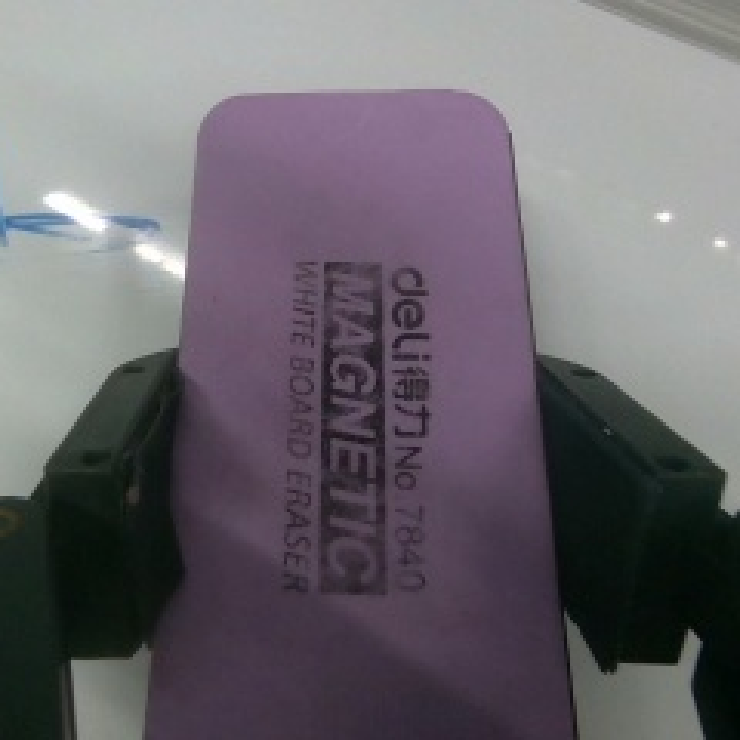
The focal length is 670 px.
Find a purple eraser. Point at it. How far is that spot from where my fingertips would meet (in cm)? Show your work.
Where the fingertips would meet: at (335, 408), depth ≈ 11.2 cm
Purple eraser: at (362, 624), depth ≈ 7.4 cm
Forward = object depth − fingertip depth = 7.4 − 11.2 = -3.8 cm
Right of the fingertips ≈ 0.0 cm
Down from the fingertips ≈ 2.2 cm
Distance = √(forward² + right² + down²) = √((-3.8)² + 0.0² + 2.2²) = 4.4 cm
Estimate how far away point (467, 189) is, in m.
0.09
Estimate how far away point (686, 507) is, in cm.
6.4
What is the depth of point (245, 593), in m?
0.08
